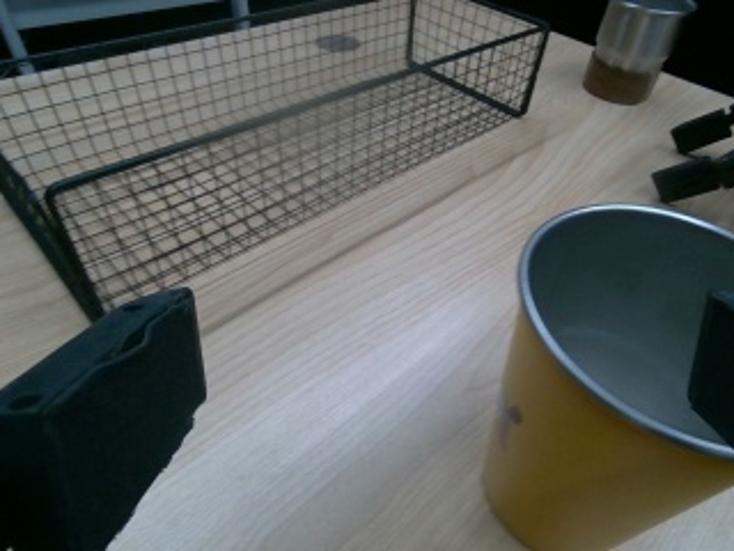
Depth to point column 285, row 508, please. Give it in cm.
About 19.5 cm

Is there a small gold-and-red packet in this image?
No

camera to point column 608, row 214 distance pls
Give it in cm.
About 15.5 cm

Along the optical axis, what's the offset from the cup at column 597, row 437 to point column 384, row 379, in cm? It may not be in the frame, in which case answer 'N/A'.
About 12.4 cm

